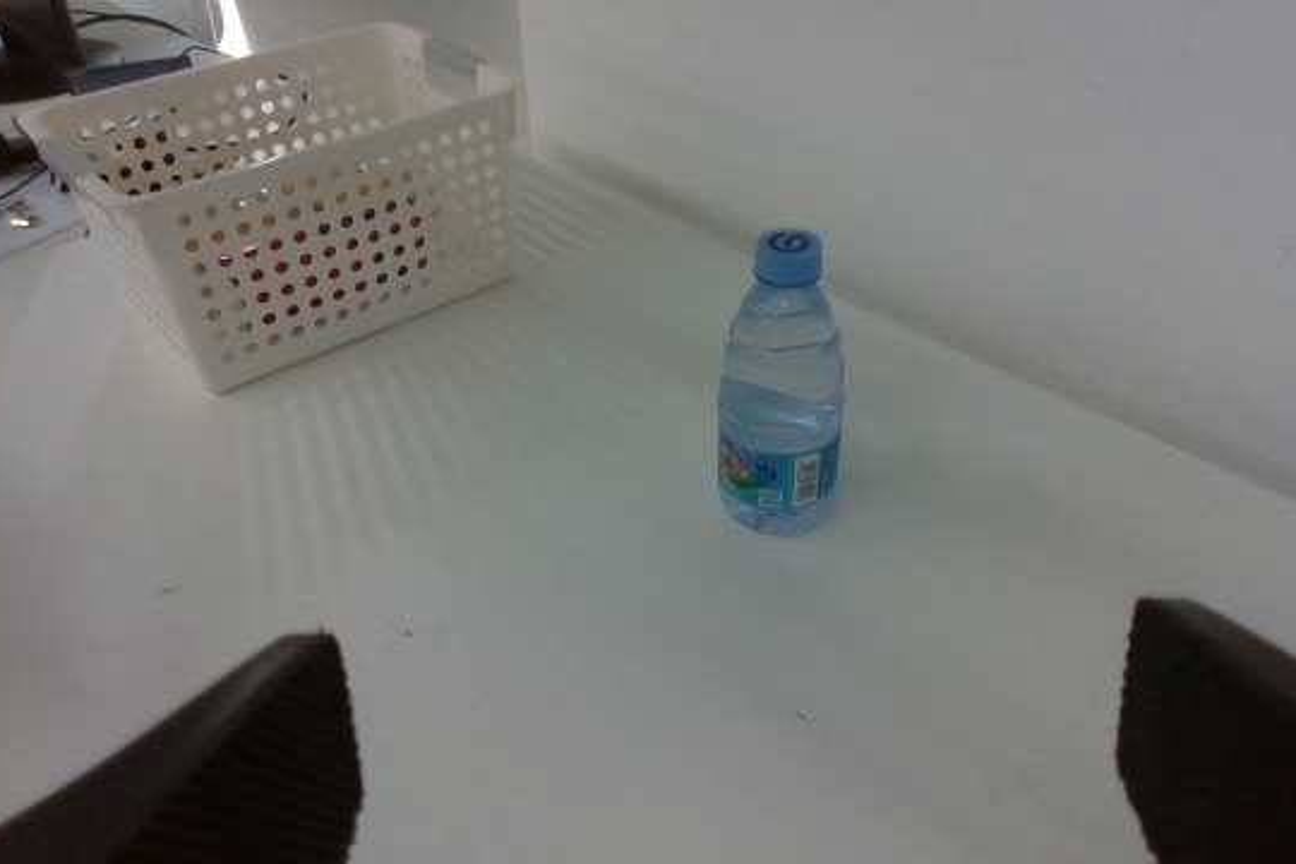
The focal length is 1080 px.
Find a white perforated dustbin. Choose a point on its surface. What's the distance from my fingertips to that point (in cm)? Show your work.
Where the fingertips would meet: at (758, 719), depth: about 11.9 cm
White perforated dustbin: at (296, 202), depth: about 66.1 cm
Forward = object depth - fingertip depth = 66.1 - 11.9 = 54.2 cm
Right of the fingertips: about -25.0 cm
Down from the fingertips: about -17.0 cm
Total distance = sqrt(forward^2 + right^2 + down^2) = sqrt(54.2^2 + (-25.0)^2 + (-17.0)^2) = 62.1 cm
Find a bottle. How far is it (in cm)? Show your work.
Location: (786, 397)
Edge pixels: (721, 379), (843, 384)
Size in the image = sqrt((843 - 721)^2 + (384 - 379)^2) = 122 px
Physical size: about 6.1 cm
Distance from the camera = focal length * physical size / size in the image = 1080 * 6.1 / 122 = 54.0 cm
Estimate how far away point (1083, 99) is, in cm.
65.0
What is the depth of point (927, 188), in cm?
75.9
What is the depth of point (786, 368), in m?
0.521
